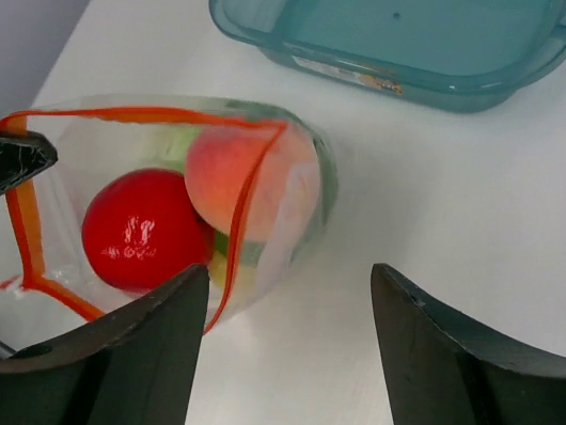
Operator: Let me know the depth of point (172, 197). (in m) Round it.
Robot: 0.24 m
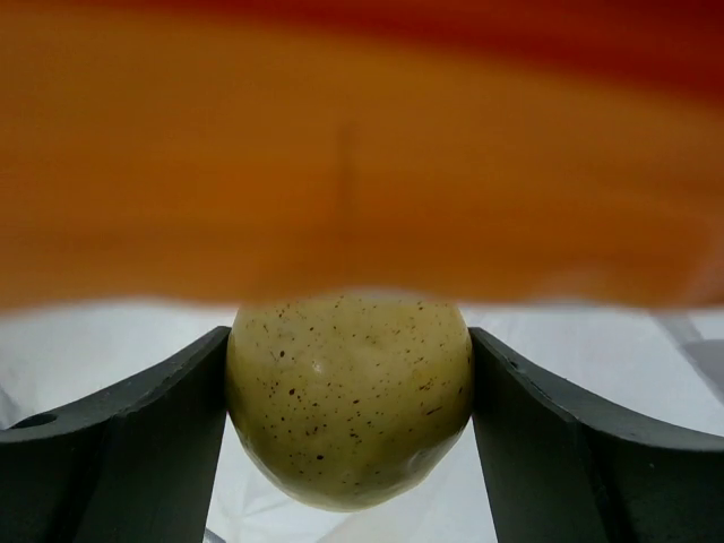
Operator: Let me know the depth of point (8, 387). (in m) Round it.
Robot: 0.26 m
